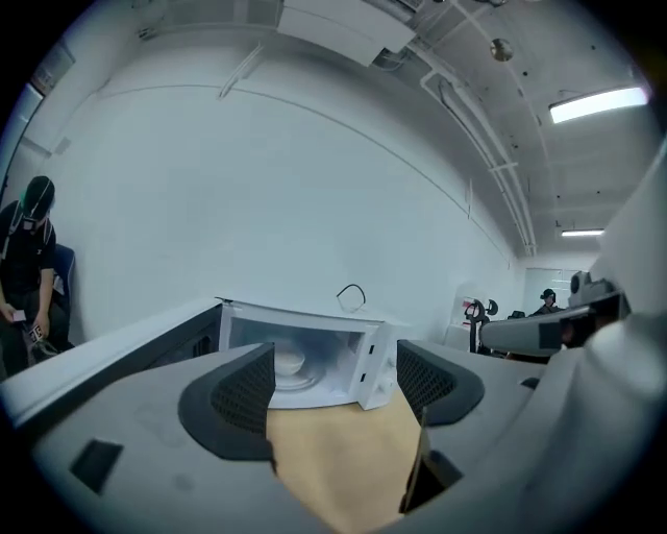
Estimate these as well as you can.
depth of the spot at pixel (300, 255): 77.0 cm
3D dist the spot at pixel (418, 134) to the spot at pixel (420, 232): 102.1 cm
the spot at pixel (440, 174) to the spot at pixel (434, 151) straight line: 26.4 cm
depth of the spot at pixel (434, 151): 122.0 cm
camera range to the spot at pixel (420, 232): 109.9 cm
